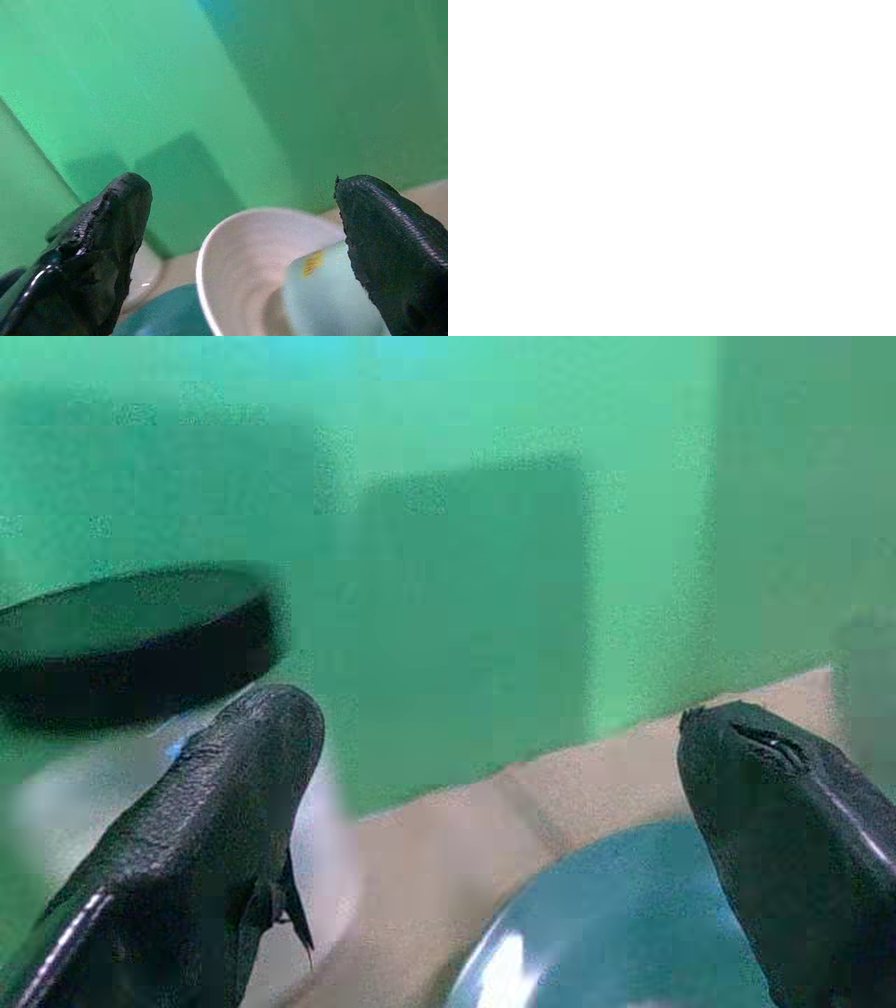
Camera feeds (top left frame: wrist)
Can you tell how far the surface at (439, 202) is from the camera?
(A) 30 cm
(B) 63 cm
(C) 14 cm
(D) 6 cm
A
Estimate, in the real 3D scene, the distance from the surface at (178, 144) to the surface at (137, 199).
(A) 61 cm
(B) 30 cm
(C) 15 cm
B
What is the true 3D distance from the surface at (311, 284) to the surface at (90, 294)?
(A) 9 cm
(B) 5 cm
(C) 30 cm
(D) 16 cm
D
Which is nearer to the camera, would you say: the surface at (137, 215) or the surface at (178, 144)?
(A) the surface at (178, 144)
(B) the surface at (137, 215)
B
Who's closer to the camera, the surface at (137, 199) or the surface at (28, 82)?
(A) the surface at (28, 82)
(B) the surface at (137, 199)
B
Distance from camera to the surface at (311, 284) minus distance to the surface at (90, 294): what is it?
(A) 8 cm
(B) 6 cm
(C) 12 cm
C
How far from the surface at (439, 202) is the surface at (28, 82)?
(A) 84 cm
(B) 55 cm
B
